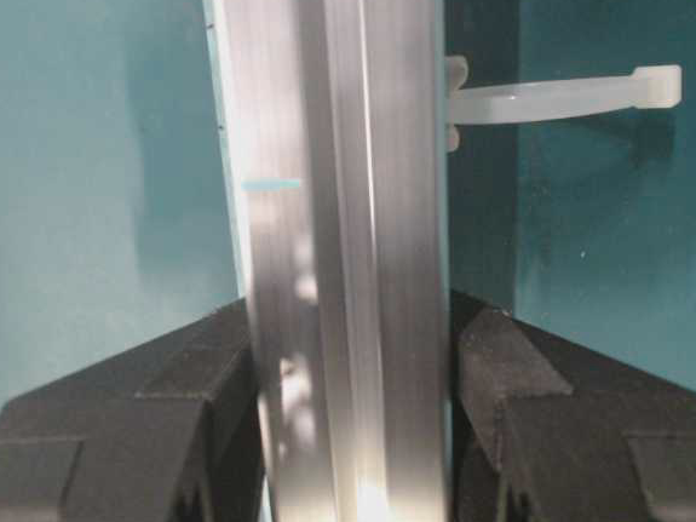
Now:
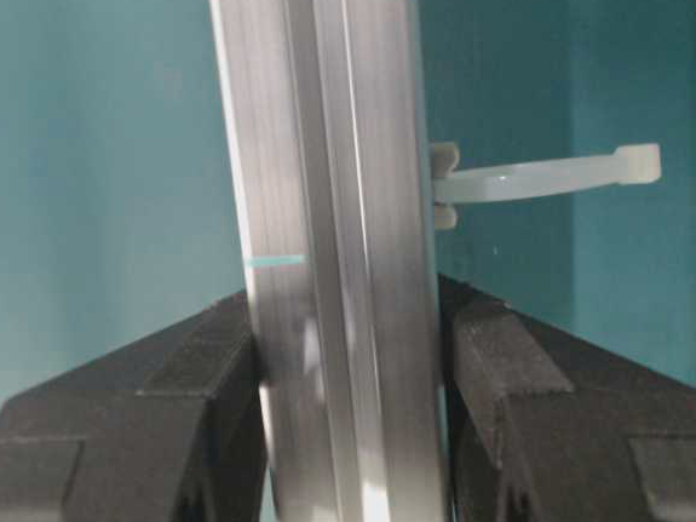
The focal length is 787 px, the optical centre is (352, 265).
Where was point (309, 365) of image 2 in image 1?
moved
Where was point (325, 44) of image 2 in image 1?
out of view
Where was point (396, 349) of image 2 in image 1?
moved
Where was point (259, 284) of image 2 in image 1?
moved
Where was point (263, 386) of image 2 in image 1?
moved
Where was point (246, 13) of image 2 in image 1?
out of view
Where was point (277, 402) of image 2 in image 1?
moved
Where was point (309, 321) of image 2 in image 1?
moved
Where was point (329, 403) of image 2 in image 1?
moved
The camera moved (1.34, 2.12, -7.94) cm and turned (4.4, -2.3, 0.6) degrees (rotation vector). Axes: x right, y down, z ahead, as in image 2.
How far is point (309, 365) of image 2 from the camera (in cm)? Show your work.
Match in image 1: it moved, so can't triangulate
Estimated depth ≈ 11.6 cm
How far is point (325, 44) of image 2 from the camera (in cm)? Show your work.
Match in image 1: out of view, so can't triangulate
Estimated depth ≈ 10.8 cm
